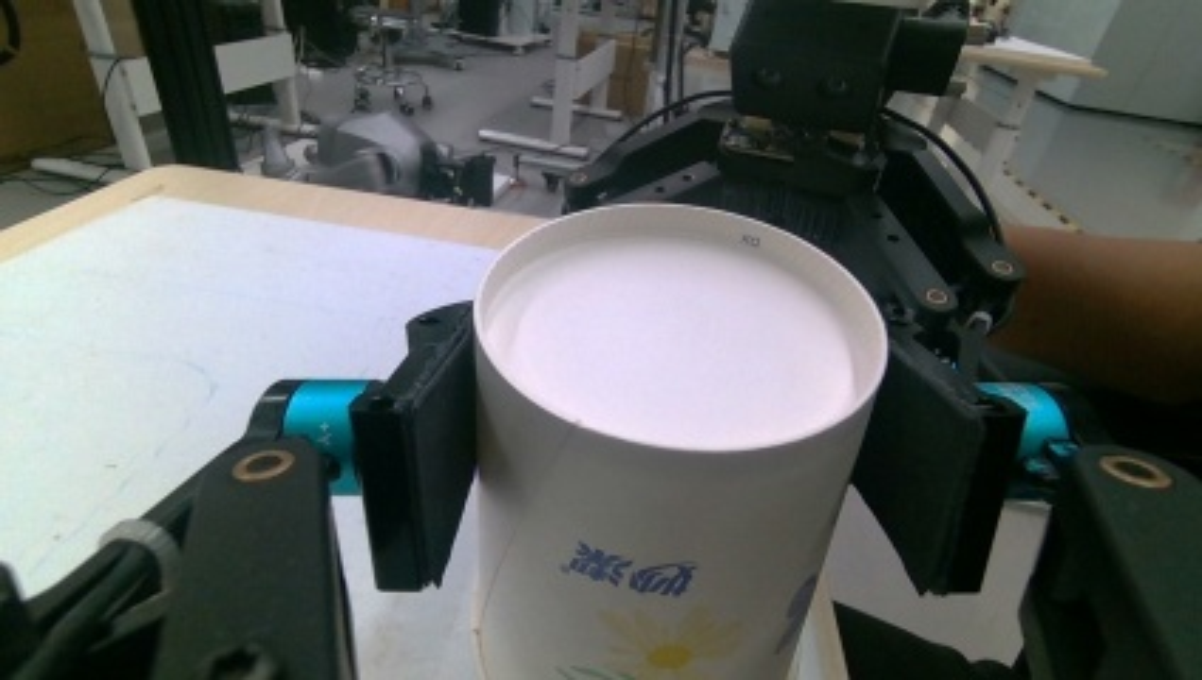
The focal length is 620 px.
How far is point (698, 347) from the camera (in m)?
0.087
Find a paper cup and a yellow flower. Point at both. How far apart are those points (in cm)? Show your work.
Paper cup: at (681, 332), depth ≈ 8.9 cm
Yellow flower: at (661, 653), depth ≈ 8.6 cm
Difference in the image plane ≈ 4.5 cm
Depth difference = 8.9 - 8.6 = 0.3 cm
Straight-line distance = sqrt(difference in the image plane^2 + depth difference^2) = sqrt(4.5^2 + 0.3^2) = 4.5 cm
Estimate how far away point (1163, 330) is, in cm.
27.0
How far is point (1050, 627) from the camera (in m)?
0.068
